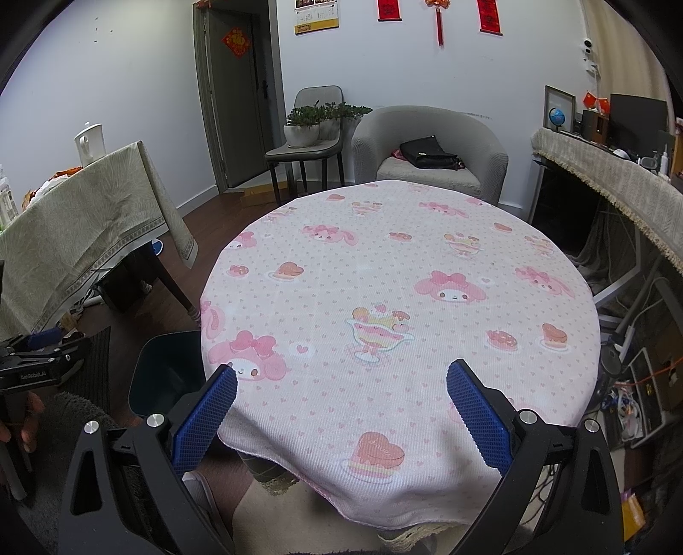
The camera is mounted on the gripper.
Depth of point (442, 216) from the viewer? 366 mm
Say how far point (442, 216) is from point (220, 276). 318 mm
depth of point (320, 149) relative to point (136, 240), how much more 743 mm
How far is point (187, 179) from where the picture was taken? 1833 mm
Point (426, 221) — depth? 354 mm
